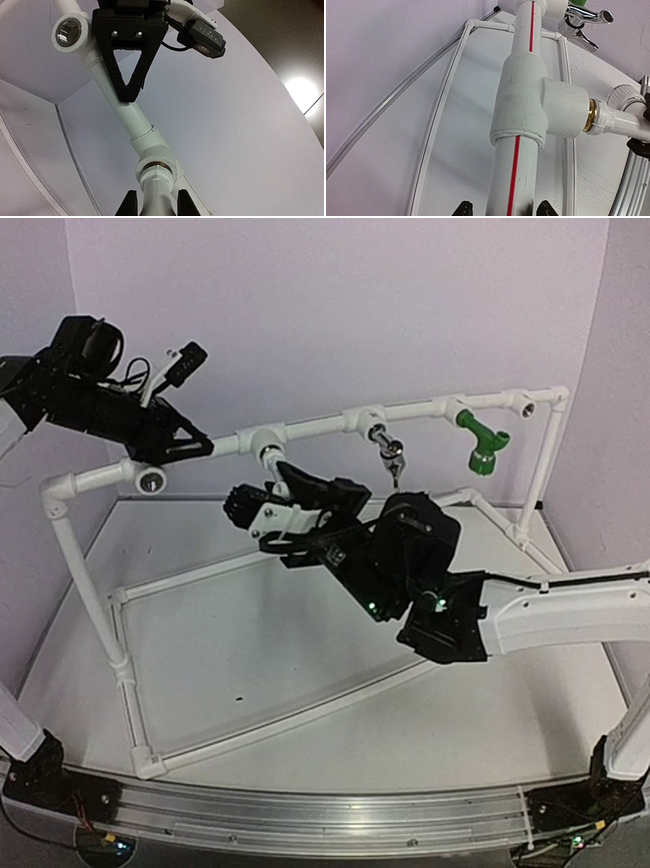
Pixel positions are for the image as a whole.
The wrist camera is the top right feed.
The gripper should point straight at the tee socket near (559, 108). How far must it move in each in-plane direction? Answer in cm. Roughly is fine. Right: 3cm / up: 4cm
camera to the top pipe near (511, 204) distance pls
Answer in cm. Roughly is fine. 9cm
